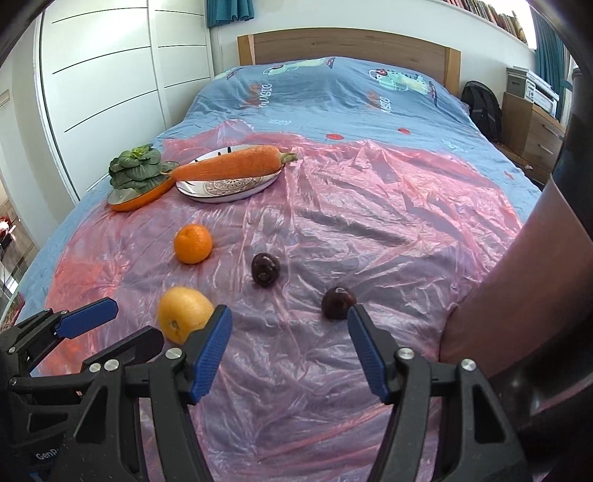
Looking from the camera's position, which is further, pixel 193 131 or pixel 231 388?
pixel 193 131

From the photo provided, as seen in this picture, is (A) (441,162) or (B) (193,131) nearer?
(A) (441,162)

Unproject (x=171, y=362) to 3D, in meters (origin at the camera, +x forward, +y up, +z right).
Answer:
(0.067, -0.041, -0.042)

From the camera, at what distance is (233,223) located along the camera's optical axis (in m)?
0.27

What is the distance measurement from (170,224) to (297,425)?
27.6cm

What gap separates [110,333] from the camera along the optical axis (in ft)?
0.55

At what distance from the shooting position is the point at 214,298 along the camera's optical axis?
19.8 cm

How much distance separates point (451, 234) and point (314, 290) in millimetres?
162

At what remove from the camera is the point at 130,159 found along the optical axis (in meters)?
0.32

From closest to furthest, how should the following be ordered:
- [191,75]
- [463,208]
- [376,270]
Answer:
[376,270] < [463,208] < [191,75]

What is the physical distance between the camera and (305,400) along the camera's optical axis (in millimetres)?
134

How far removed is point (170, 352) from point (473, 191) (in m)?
0.46

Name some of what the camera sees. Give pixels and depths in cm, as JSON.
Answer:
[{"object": "yellow-orange fruit", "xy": [184, 313], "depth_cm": 15.5}, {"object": "leafy green vegetable", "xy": [137, 167], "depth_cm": 33.7}, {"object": "patterned white plate", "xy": [226, 185], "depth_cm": 32.9}, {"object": "big carrot", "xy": [226, 166], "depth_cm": 32.6}, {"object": "orange dish", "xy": [143, 198], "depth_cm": 33.2}]

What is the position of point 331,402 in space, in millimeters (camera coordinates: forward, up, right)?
(130, -106, 29)

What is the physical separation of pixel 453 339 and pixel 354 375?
0.297ft

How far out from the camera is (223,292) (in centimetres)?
20.1

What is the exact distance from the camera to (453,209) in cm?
23.8

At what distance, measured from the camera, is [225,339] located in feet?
0.34
